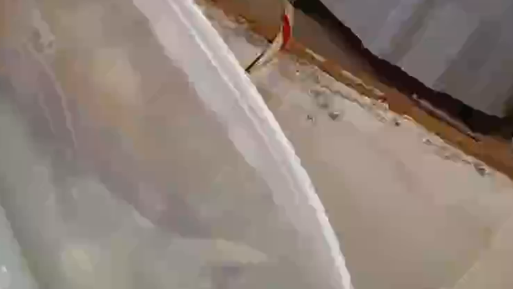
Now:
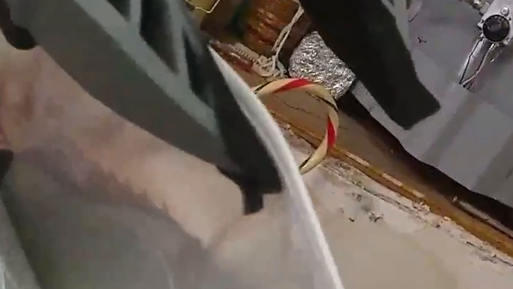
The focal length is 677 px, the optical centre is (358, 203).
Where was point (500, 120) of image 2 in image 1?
[462, 17]
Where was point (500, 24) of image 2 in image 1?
out of view
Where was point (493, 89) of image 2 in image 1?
out of view
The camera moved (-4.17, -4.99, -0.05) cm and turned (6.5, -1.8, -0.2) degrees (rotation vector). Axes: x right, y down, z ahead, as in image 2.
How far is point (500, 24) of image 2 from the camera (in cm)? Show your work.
Match in image 1: out of view, so can't triangulate
Depth ≈ 137.1 cm
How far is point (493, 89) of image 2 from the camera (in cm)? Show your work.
Match in image 1: out of view, so can't triangulate
Depth ≈ 144.0 cm
